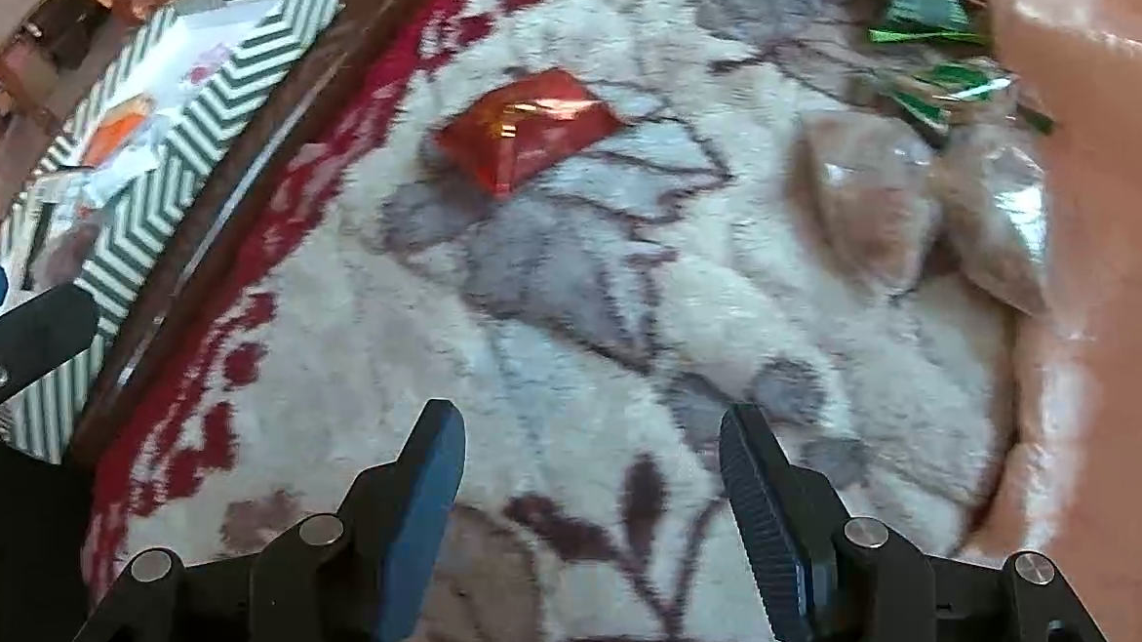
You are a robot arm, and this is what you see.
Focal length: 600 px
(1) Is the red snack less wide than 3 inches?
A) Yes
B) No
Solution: A)
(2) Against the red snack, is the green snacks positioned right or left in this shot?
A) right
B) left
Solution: A)
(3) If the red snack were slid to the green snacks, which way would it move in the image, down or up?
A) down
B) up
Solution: B)
